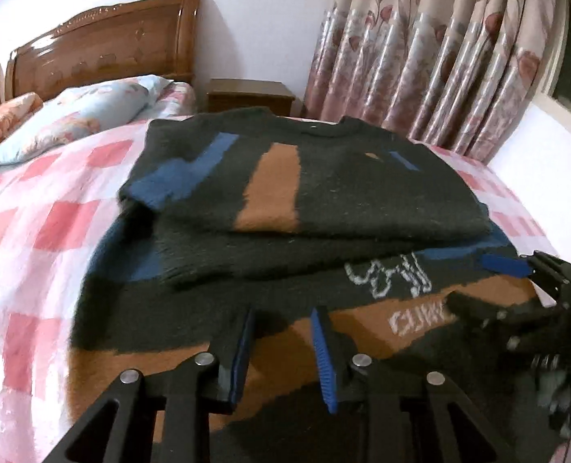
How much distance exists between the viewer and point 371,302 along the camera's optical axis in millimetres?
145

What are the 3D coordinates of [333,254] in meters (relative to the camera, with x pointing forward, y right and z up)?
(0.158, 0.031, -0.015)

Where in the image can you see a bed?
[44, 214]

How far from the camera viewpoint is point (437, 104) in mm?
506

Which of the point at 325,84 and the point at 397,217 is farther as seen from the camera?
the point at 325,84

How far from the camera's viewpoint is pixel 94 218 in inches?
5.86

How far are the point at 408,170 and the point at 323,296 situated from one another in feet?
0.637

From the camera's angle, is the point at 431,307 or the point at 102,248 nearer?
the point at 102,248

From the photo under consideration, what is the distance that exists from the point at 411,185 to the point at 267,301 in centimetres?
18.7

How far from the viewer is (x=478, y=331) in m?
0.136

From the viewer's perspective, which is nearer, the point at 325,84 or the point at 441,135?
the point at 441,135

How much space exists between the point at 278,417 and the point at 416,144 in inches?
15.26

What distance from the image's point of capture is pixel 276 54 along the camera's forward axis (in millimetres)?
1278

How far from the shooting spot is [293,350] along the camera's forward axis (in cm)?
11.8

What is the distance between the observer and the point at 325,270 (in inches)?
6.21

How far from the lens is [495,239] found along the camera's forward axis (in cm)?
23.0

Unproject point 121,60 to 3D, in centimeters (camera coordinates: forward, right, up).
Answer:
(94.2, -92.7, 100.4)

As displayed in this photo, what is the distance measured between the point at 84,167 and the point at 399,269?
308 millimetres

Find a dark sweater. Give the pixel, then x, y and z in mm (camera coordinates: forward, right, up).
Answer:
(329, 190), at (191, 34, 32)
